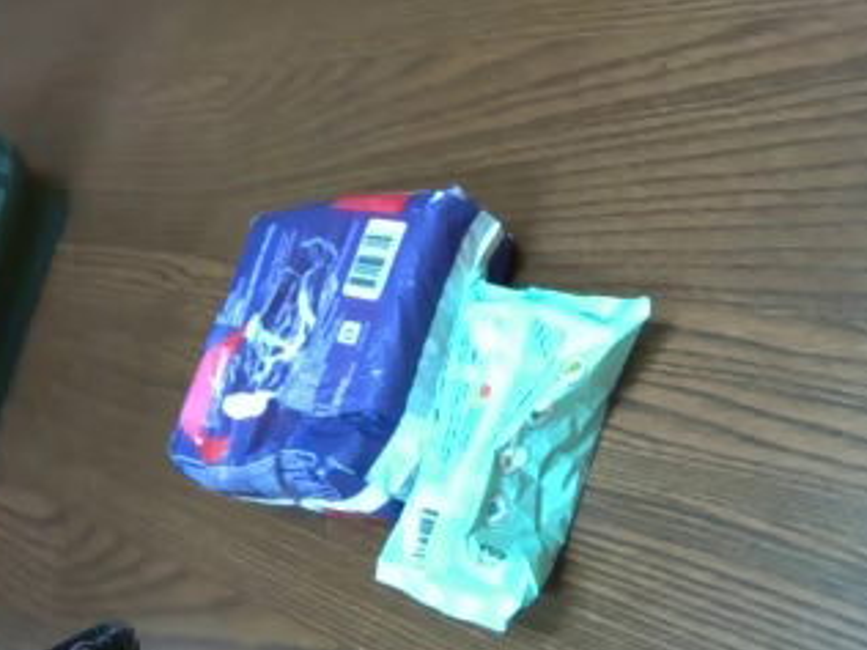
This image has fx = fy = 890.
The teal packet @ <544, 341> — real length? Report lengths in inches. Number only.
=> 4.7
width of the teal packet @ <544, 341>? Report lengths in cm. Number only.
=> 5.9
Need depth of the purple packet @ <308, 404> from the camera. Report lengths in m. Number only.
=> 0.336
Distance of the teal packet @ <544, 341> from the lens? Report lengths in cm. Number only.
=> 31.9
